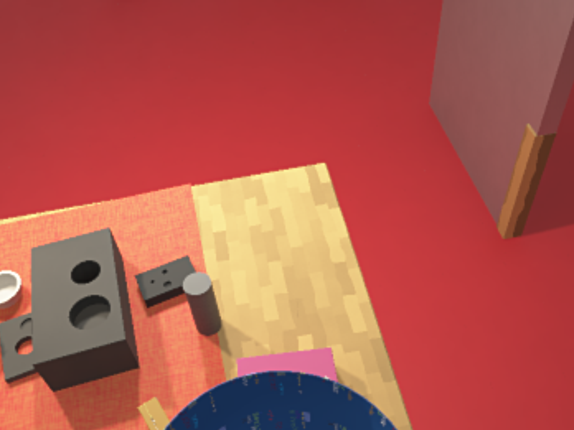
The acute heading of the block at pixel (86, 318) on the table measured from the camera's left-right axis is 73°.
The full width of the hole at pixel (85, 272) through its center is 1.6 inches.
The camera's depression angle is 45°.
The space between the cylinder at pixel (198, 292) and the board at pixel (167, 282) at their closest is 1.8 inches.
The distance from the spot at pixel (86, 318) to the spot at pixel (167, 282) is 4.8 inches.
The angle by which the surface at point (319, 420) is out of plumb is 25°.
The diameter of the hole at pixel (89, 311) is 2.1 inches.
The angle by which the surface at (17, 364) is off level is 1°.
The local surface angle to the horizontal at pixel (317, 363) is 0°.
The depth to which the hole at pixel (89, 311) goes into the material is 0.7 inches.
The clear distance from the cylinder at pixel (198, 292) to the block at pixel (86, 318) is 3.1 inches.
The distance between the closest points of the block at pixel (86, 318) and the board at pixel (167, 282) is 0.6 inches.
